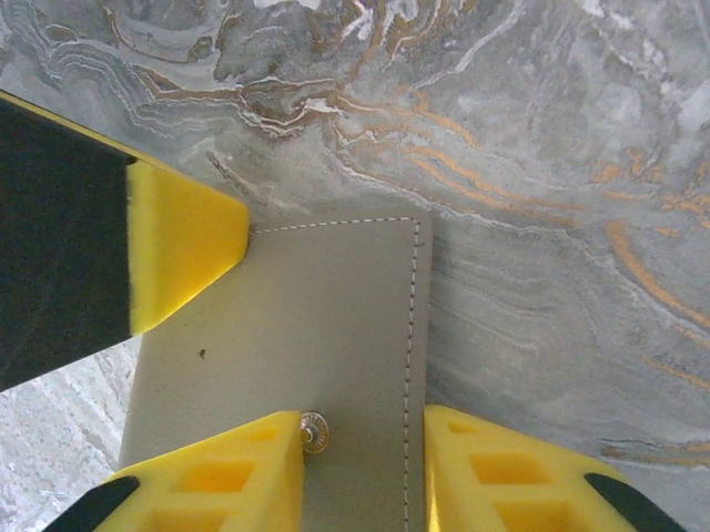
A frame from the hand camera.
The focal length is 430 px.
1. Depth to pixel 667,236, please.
I'd estimate 3.5 inches.
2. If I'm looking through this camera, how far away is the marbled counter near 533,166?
3.9 inches or so.
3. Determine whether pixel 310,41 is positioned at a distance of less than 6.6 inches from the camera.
yes
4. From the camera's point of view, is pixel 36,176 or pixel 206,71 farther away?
Pixel 206,71 is more distant.
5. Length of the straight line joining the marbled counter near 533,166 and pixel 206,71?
It's about 3.9 inches.
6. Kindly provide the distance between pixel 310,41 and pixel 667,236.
Straight line: 3.9 inches.
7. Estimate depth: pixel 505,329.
4.0 inches or so.
